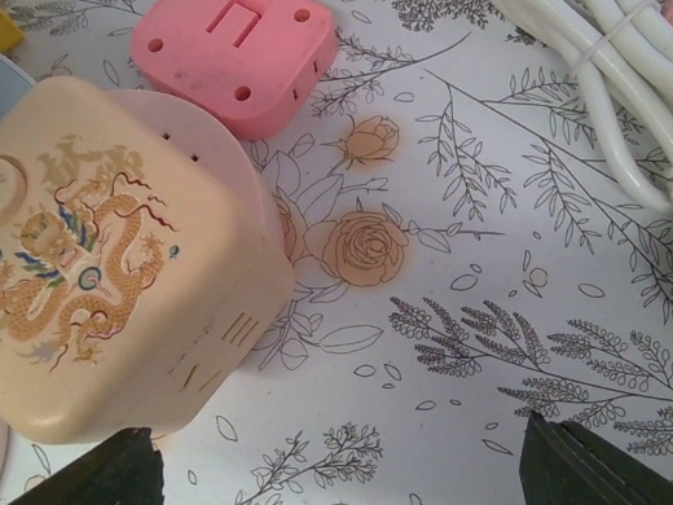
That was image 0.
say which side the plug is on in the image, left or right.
Left
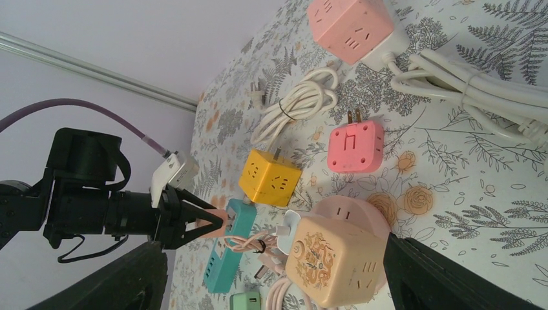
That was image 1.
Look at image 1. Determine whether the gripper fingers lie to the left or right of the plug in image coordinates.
Left
